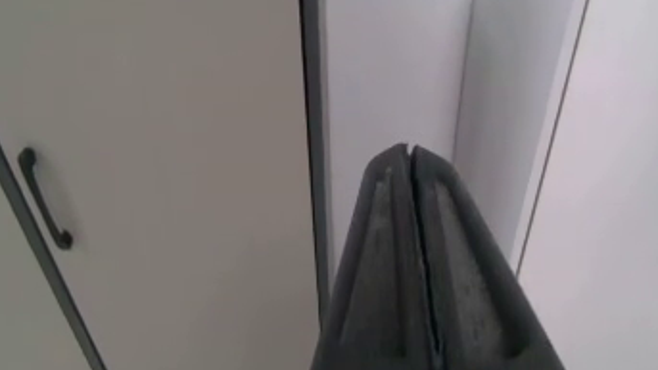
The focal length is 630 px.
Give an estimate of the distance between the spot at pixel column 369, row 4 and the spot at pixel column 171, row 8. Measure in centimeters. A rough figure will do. 30 centimetres
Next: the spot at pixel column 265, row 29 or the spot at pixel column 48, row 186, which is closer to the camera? The spot at pixel column 265, row 29
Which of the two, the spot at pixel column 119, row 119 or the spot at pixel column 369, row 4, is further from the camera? The spot at pixel column 369, row 4
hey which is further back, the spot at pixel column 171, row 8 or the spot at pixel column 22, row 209 The spot at pixel column 22, row 209
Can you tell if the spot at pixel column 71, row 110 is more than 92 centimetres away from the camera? No
